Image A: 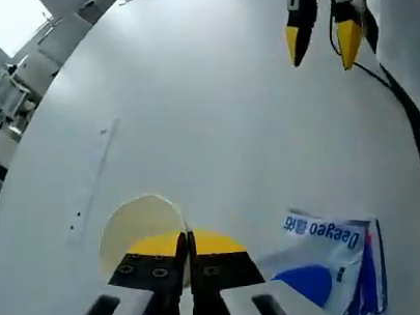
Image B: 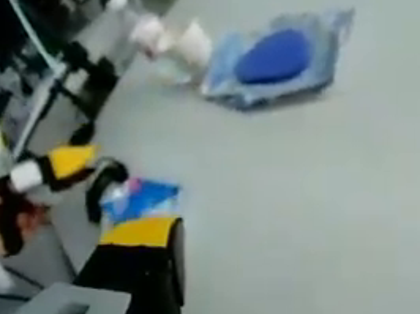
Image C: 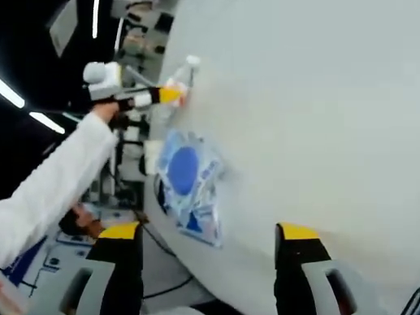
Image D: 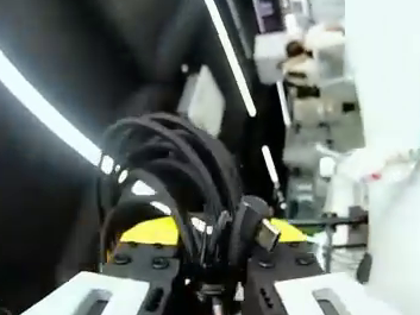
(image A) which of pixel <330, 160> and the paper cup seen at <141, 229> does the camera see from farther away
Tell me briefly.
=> Pixel <330, 160> is the farther one.
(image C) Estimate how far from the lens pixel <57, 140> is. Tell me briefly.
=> I'd say 266.8 cm.
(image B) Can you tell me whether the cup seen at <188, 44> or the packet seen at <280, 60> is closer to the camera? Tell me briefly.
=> The packet is nearer.
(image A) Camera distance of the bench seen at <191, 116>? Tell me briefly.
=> That's 38.5 cm.
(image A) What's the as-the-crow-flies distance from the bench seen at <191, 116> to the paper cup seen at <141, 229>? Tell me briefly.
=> Straight line: 28.0 cm.
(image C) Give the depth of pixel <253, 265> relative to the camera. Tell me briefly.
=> About 16.8 cm from the camera.
